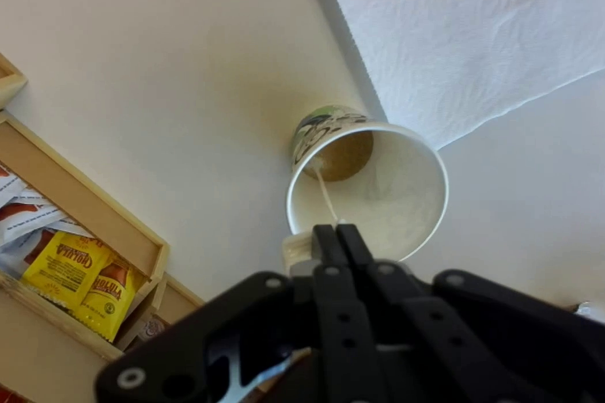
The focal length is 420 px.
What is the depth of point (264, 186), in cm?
35.5
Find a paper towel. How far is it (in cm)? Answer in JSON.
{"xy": [469, 50], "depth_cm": 30.6}
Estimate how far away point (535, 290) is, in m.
0.412
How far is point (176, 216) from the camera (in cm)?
36.9
